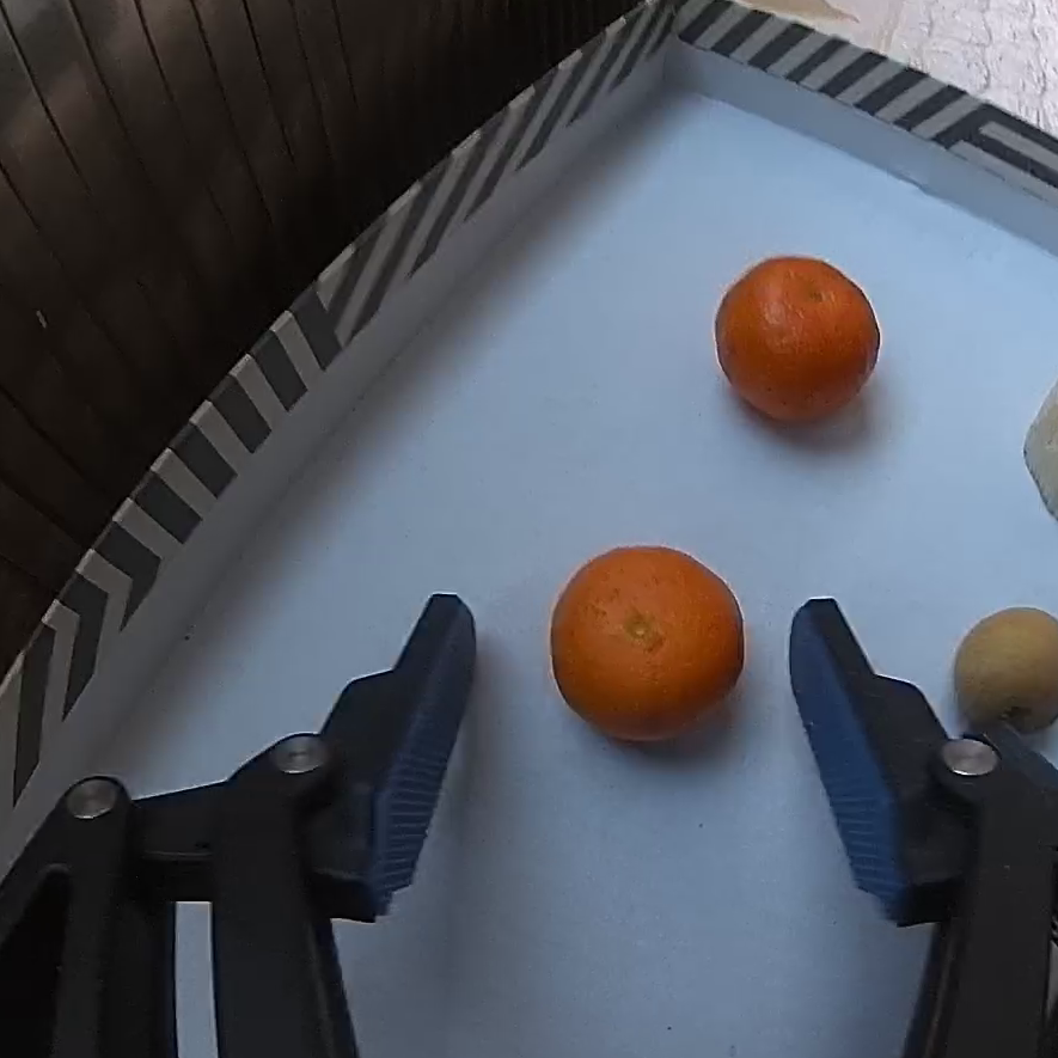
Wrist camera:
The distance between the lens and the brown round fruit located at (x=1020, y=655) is 11 centimeters.
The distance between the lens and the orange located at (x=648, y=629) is 11 centimeters.
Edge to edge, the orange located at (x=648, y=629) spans 3 centimeters.
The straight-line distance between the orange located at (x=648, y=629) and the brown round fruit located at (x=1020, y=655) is 7 centimeters.
